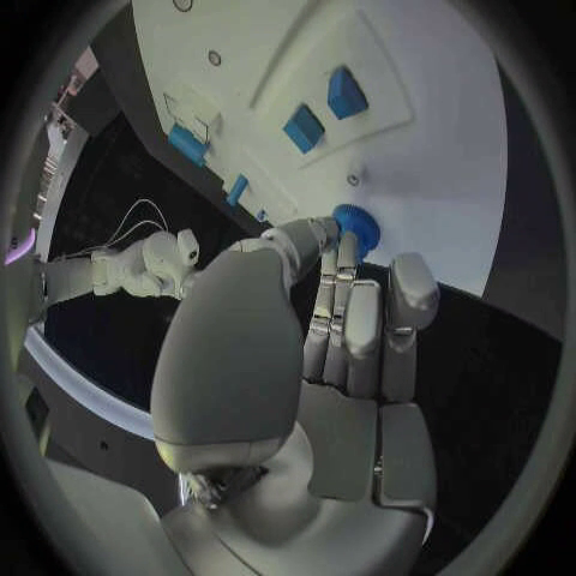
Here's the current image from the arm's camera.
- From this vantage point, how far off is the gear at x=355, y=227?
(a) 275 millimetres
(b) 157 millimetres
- (b)
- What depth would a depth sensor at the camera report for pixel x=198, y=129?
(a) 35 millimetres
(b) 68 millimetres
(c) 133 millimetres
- (c)
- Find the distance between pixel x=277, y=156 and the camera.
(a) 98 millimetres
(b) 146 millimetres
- (b)
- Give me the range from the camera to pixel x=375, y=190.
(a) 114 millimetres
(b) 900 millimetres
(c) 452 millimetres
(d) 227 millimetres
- (a)
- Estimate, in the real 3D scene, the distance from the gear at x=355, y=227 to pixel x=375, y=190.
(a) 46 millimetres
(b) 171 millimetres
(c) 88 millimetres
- (a)
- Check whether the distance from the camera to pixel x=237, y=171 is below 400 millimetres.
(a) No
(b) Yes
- (b)
